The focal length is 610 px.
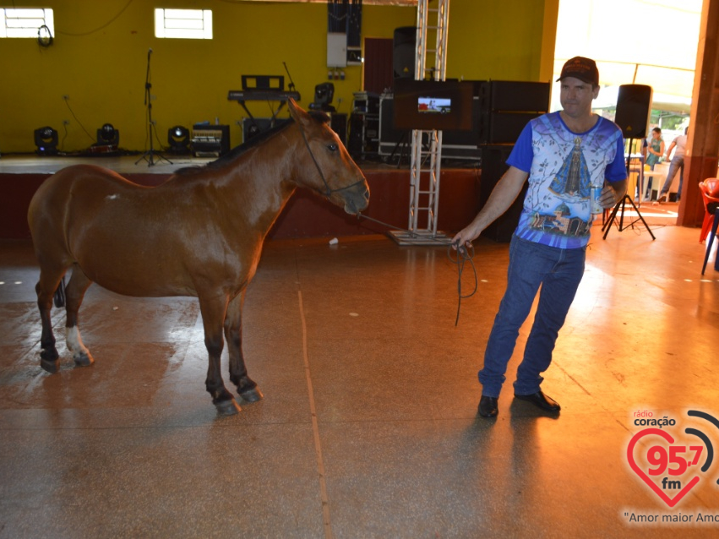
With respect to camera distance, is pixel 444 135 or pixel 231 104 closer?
pixel 444 135

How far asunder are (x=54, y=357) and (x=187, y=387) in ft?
2.85

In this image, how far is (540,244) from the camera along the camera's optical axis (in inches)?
113

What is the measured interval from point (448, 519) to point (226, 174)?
1890 mm

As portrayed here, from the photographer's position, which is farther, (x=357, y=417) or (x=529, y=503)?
(x=357, y=417)

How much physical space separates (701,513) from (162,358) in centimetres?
298

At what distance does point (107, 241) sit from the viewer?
3074 mm

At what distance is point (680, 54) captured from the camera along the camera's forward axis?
12.3m

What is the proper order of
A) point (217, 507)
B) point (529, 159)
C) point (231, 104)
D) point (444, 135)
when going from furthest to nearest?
point (231, 104)
point (444, 135)
point (529, 159)
point (217, 507)

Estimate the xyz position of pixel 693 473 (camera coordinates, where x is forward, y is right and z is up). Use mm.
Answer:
(2667, 1451, -888)

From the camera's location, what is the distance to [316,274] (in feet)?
20.0

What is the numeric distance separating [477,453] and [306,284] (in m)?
3.17

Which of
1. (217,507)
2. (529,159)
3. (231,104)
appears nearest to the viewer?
(217,507)

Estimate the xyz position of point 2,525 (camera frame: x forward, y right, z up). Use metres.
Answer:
(2.18, -1.30, -0.94)

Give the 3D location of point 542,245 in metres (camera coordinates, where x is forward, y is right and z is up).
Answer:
(2.87, 0.86, 0.11)

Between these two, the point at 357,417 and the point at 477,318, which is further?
the point at 477,318

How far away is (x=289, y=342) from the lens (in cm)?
414

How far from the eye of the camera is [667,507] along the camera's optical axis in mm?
2420

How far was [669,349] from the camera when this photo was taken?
4.16m

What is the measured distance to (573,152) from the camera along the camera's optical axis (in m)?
2.79

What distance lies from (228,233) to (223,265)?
6.3 inches

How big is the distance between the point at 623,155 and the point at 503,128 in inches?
197

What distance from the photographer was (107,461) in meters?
2.61
